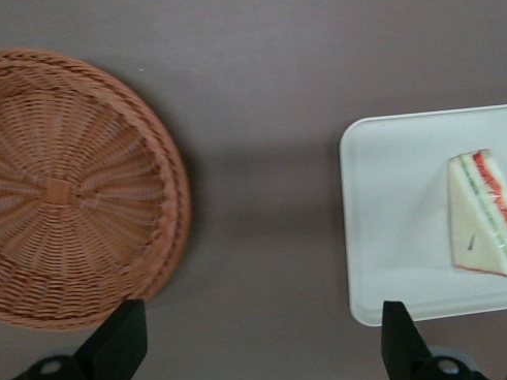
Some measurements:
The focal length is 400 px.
Query: Does aligning the hand with the brown wicker basket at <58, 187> involve moving right? Return JSON.
Result: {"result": false}
Query: What direction, left or right, puts the gripper in line with the tray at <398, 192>? Return JSON.
Result: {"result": "right"}
Query: Tell me the distance from the viewpoint to the tray. Answer in centimeters. Return JSON.
Result: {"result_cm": 47.8}
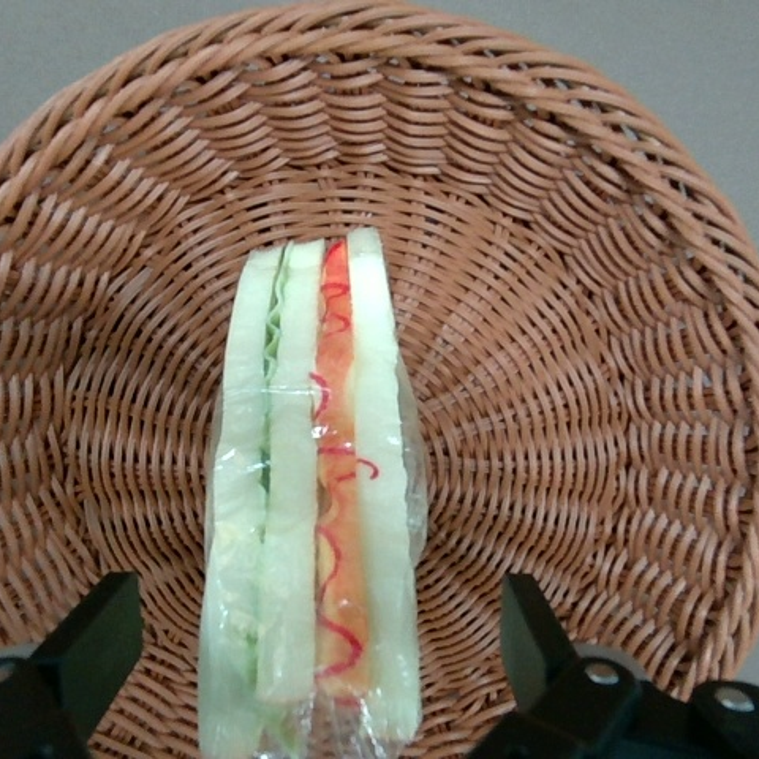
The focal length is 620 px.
Query: Does aligning the hand with the basket at <604, 315> involve moving right? Return JSON.
Result: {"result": true}
Query: Tell me the distance from the viewpoint to the basket at <604, 315>. Answer in centimeters. Return JSON.
Result: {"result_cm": 22.7}
